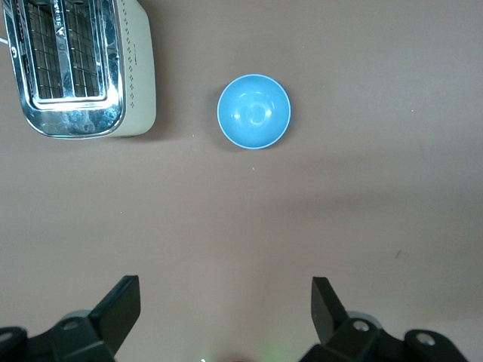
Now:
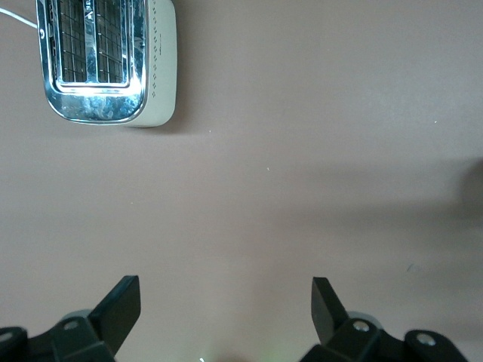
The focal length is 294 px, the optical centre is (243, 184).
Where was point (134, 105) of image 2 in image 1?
[113, 117]
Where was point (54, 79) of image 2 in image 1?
[31, 97]
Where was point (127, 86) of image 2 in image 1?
[105, 98]
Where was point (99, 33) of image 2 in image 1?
[73, 48]
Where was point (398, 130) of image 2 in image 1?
[377, 121]
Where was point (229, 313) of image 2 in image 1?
[226, 313]
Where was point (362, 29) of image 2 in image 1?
[334, 25]
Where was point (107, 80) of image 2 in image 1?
[84, 94]
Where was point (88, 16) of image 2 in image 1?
[59, 32]
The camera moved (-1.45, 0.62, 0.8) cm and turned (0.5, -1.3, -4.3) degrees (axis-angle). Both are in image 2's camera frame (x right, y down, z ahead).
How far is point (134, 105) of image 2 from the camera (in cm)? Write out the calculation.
In image 1: (113, 117)
Lens distortion: small
Without the rotation = (113, 117) rotated by (-0.5, 1.3, 4.3) degrees = (126, 111)
Disparity in x = 126 - 134 = -8 px, too small to triangulate
Estimated depth: about 41.4 cm
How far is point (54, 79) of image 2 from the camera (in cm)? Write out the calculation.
In image 1: (31, 97)
Lens distortion: small
Without the rotation = (31, 97) rotated by (-0.5, 1.3, 4.3) degrees = (48, 86)
Disparity in y = 86 - 79 = 7 px, too small to triangulate
Estimated depth: about 41.6 cm
